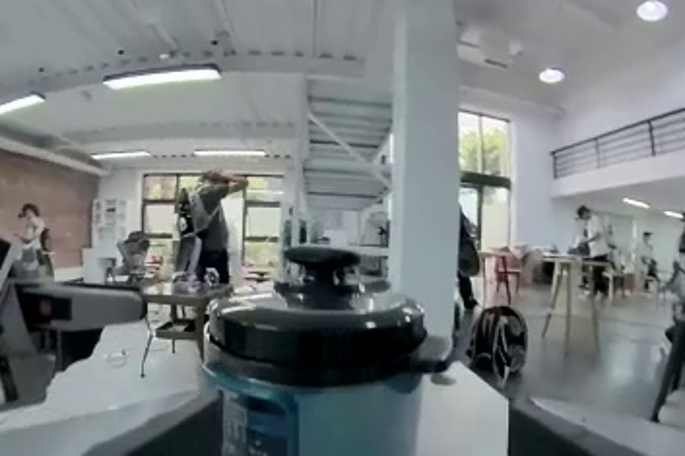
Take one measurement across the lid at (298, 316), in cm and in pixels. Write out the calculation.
Real span ~ 20.1 cm
Edges: (210, 316), (422, 316)
Apparent span = 422 - 210 = 212 px
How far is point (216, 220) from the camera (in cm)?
263.1
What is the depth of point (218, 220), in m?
2.642
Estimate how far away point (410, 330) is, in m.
0.270
